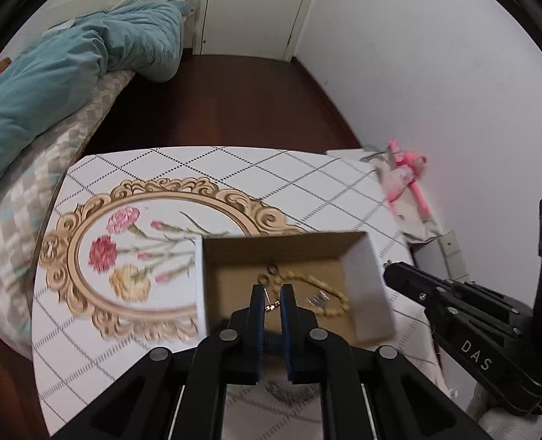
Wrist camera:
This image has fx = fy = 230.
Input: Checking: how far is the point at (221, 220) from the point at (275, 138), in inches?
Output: roughly 35.8 in
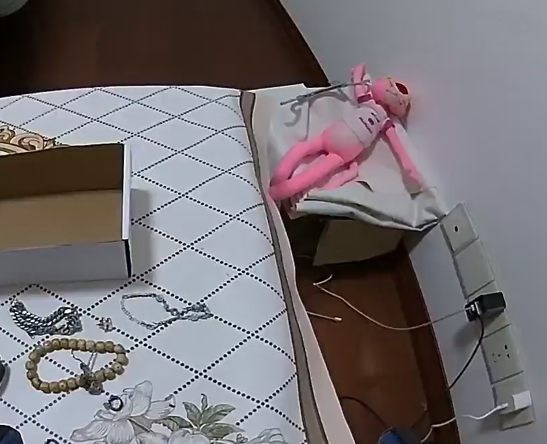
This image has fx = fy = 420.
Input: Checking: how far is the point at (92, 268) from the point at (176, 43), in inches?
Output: roughly 49.9 in
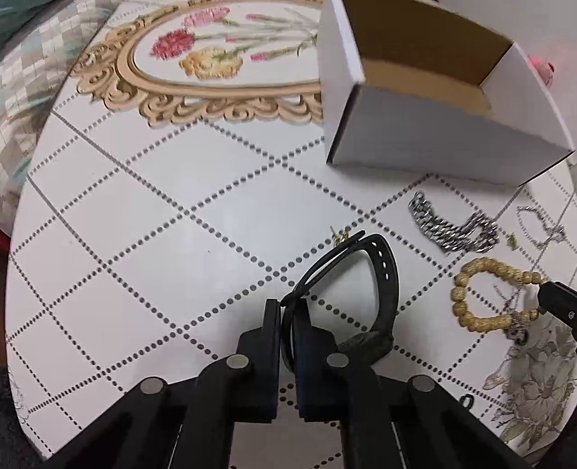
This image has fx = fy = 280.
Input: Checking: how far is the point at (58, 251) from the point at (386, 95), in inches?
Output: roughly 8.4 in
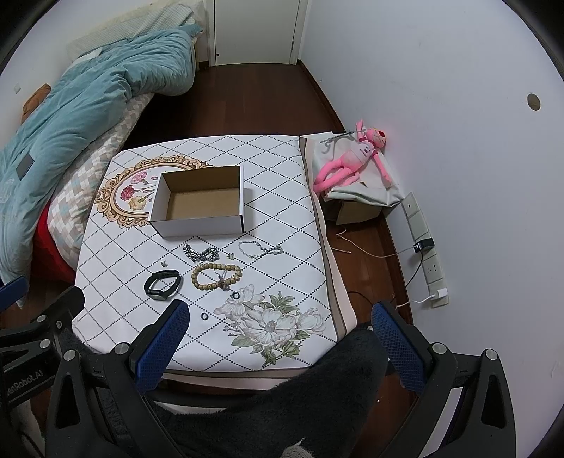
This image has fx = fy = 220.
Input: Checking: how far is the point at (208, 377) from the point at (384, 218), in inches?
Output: roughly 36.1 in
